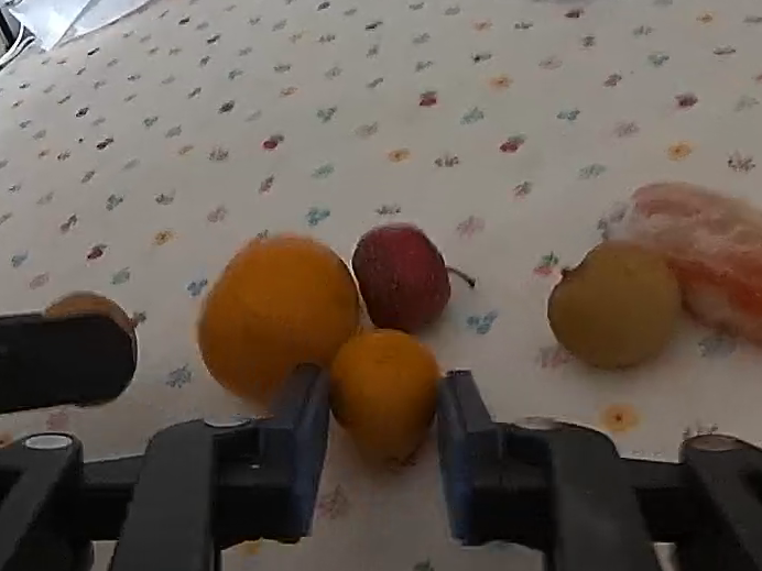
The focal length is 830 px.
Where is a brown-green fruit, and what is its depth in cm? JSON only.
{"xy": [614, 306], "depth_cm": 16.2}
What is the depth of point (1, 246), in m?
0.290
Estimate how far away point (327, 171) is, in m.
0.268
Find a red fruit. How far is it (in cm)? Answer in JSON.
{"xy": [402, 275], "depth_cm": 18.7}
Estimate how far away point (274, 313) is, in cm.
17.1
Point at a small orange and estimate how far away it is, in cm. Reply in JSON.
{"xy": [385, 394], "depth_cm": 13.3}
